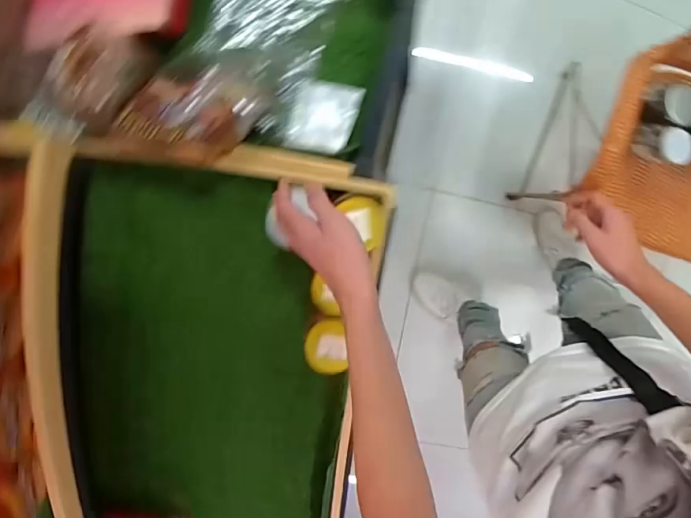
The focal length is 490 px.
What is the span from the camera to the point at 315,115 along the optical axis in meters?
0.796

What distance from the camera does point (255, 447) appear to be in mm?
862

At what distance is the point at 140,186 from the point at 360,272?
1.642 ft

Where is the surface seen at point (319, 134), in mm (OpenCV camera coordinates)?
(-51, -210, 810)

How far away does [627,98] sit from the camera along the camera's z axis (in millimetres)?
706

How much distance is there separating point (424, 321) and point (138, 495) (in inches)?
36.45

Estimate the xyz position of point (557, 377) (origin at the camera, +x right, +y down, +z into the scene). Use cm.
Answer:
(25.9, 14.6, 54.1)

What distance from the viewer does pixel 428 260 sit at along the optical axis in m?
1.374

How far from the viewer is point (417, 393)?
1429 millimetres

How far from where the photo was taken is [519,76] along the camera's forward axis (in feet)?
8.640

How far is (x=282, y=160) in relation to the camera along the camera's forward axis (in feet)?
2.309

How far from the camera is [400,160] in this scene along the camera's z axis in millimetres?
1328

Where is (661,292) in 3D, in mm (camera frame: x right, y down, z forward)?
(345, 30, 451)

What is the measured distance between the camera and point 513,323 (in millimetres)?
1303
